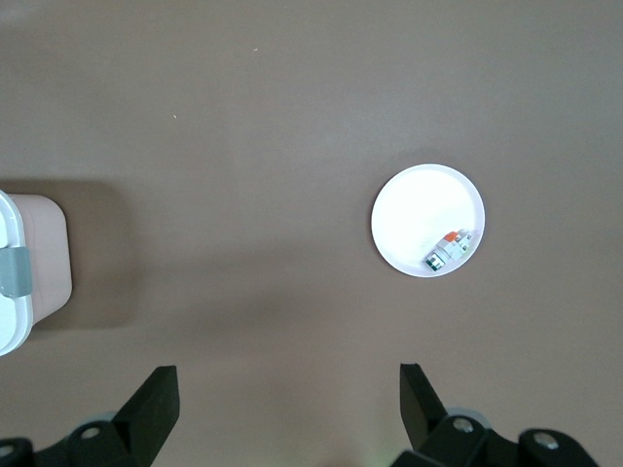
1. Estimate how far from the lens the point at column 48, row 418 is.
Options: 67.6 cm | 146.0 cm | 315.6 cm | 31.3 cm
67.6 cm
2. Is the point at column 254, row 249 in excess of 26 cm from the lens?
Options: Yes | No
Yes
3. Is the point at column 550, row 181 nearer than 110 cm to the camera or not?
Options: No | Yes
Yes
